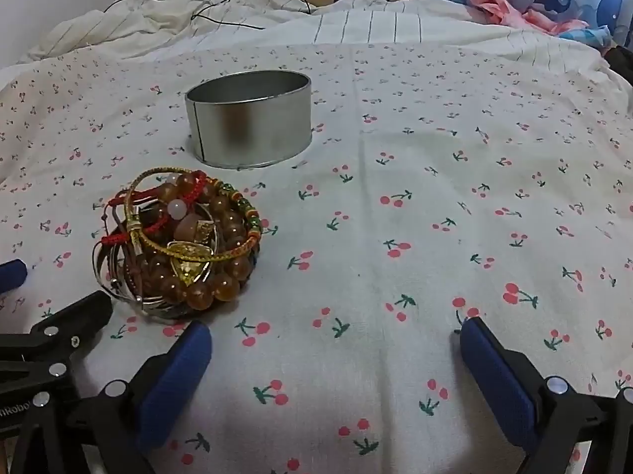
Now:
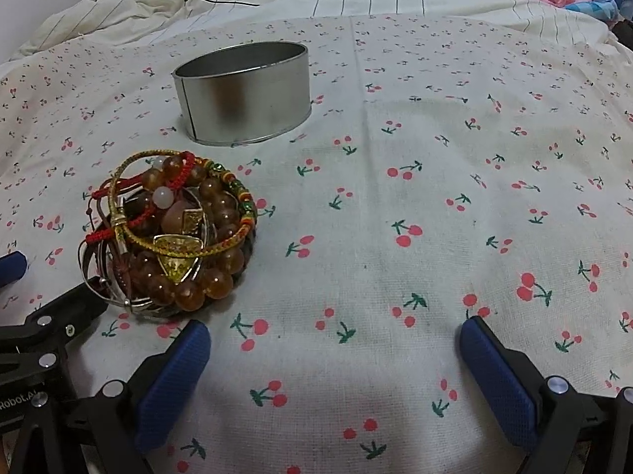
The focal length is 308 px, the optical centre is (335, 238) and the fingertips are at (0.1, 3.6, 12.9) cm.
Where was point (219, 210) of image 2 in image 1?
[227, 225]
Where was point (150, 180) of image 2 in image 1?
[165, 193]
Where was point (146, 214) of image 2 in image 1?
[159, 223]
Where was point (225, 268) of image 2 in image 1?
[233, 274]
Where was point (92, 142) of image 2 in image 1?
[101, 155]
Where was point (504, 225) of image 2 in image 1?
[487, 246]
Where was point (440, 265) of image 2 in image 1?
[429, 277]
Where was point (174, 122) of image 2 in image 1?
[182, 142]
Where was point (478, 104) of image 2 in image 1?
[466, 137]
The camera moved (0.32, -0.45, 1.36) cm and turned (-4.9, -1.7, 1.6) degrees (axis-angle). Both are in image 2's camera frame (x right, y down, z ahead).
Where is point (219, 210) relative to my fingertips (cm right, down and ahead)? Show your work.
In image 1: (227, 225)
Lens distortion: small
Without the rotation = (227, 225) rotated by (4.9, 1.7, -1.6) degrees = (236, 202)
Parallax in x = 236 − 219 = 17 px
Pixels from centre = 236 − 335 = -99 px
Depth = (focal length × move right − pixels from centre × move ahead) / parallax = (308 × 0.32 − (-99) × 1.36) / 17 = (98.56 − (-134.64)) / 17 = 233.2 / 17 = 13.7 cm
Right of the camera ≈ -5.5 cm
Down from the camera ≈ -1.4 cm
From the fingertips = (right, down, depth) − fingertips = (-5.5, -1.4, 13.7) − (0.1, 3.6, 12.9) = (-5.6, -5.0, 0.8) cm
Between the fingers? no
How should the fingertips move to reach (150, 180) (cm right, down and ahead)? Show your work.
In image 1: (165, 193)
Lens distortion: too large to triangulate
Estimated depth ≈ 12.4 cm
Right of the camera ≈ -8.7 cm
Down from the camera ≈ -2.8 cm
From the fingertips = (right, down, depth) − fingertips = (-8.7, -2.8, 12.4) − (0.1, 3.6, 12.9) = (-8.8, -6.4, -0.5) cm
Between the fingers? no
